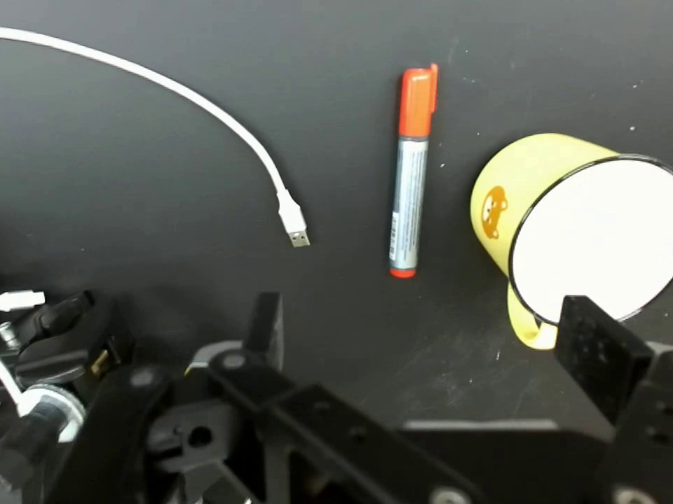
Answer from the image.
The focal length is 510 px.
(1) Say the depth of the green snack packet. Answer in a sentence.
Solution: I can't answer that: there isn't a green snack packet in the photo.
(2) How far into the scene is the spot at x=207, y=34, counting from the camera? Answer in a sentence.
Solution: The picture puts the spot at x=207, y=34 at a depth of 28.5 cm.
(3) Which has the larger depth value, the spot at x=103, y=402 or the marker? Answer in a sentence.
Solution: Of the spot at x=103, y=402 and the marker, the one sitting further away is the marker.
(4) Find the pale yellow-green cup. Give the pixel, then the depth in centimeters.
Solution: x=528, y=189, 26.5 cm
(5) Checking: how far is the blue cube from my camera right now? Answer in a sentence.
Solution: I don't see the blue cube anywhere in the frame.
